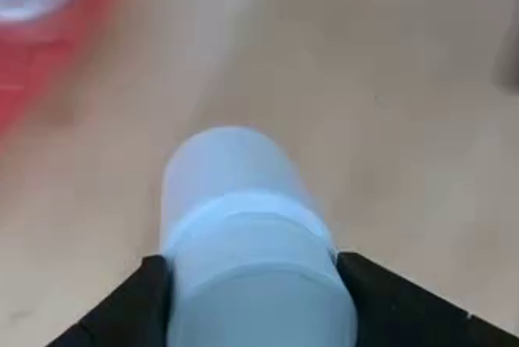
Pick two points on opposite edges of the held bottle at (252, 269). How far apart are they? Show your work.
Physical size ≈ 2.9 cm
Endpoints: (173, 275), (334, 264)
Size in pixels = √((334 − 173)² + (275 − 264)²) = 161 px
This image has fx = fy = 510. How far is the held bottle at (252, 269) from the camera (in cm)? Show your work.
Distance from the camera = focal length × physical size / size in pixels = 510 × 2.9 / 161 = 9.2 cm
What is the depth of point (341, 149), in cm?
22.8
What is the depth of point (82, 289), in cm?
22.3
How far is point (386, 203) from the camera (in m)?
0.23
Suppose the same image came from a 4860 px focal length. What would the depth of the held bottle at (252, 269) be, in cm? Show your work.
Distance from the camera = focal length × physical size / size in pixels = 4860 × 2.9 / 161 = 87.5 cm
